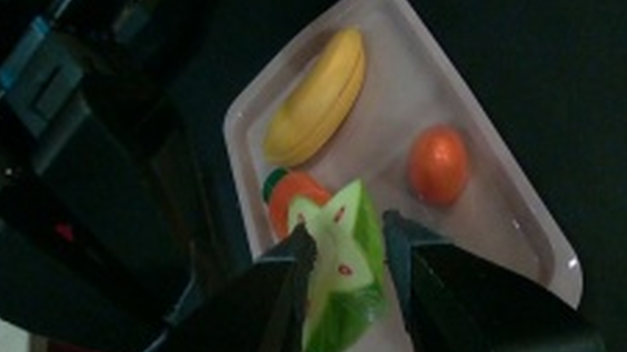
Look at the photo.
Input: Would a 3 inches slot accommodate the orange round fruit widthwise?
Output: yes
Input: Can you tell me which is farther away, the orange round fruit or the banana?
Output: the banana
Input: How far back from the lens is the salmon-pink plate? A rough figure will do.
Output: around 9 inches
